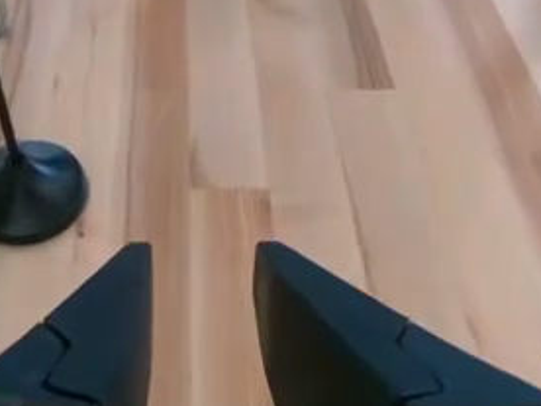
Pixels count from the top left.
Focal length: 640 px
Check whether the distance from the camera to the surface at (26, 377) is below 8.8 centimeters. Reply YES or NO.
YES

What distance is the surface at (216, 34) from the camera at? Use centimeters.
It's 46.0 centimeters away.

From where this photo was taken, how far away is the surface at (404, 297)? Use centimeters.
34.6 centimeters or so.

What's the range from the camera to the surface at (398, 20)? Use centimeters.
Around 48.8 centimeters.

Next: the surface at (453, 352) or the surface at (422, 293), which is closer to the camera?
It looks like the surface at (453, 352) is nearer.

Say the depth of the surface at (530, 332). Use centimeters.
It's roughly 34.3 centimeters from the lens.

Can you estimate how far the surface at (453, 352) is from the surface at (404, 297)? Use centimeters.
I'd say 27.8 centimeters.

